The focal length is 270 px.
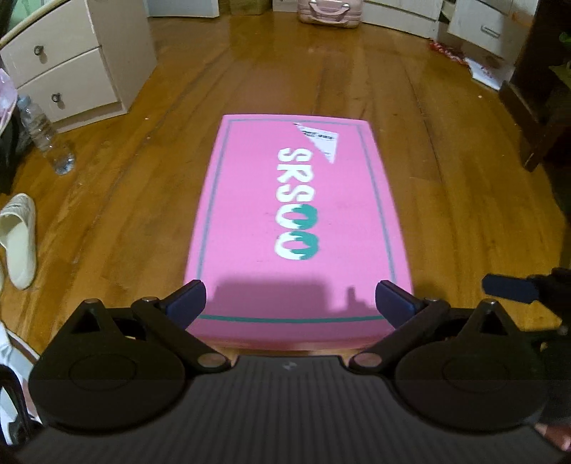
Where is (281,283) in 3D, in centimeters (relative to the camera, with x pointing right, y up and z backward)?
(-0.6, -5.0, -21.9)

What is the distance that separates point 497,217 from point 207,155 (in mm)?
560

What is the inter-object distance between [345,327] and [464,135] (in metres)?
0.59

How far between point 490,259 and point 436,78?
0.66 m

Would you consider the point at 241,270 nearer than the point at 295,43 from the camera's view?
Yes

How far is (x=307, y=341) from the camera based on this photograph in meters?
0.19

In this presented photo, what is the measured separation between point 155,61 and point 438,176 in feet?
2.86

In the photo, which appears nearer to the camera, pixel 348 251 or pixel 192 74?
pixel 348 251

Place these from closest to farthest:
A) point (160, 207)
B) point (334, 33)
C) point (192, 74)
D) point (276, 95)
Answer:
1. point (160, 207)
2. point (276, 95)
3. point (192, 74)
4. point (334, 33)

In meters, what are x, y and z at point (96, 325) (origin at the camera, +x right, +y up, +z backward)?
(-0.070, -0.037, -0.073)

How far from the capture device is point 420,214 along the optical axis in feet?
1.30

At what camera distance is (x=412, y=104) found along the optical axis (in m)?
0.58

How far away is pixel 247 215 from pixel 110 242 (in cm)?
26.5

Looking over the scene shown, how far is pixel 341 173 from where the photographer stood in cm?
28.4

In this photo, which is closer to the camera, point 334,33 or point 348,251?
point 348,251

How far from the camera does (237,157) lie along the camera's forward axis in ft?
0.96

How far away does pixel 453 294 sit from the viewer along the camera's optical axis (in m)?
0.32

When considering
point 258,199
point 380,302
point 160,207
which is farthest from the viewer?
point 160,207

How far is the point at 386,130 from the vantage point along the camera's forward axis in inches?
20.00

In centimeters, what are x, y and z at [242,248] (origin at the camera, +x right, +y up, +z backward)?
(-4.1, -2.3, -23.5)

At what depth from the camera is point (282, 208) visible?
0.26 m

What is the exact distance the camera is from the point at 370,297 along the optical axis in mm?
211

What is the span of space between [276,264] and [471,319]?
174mm
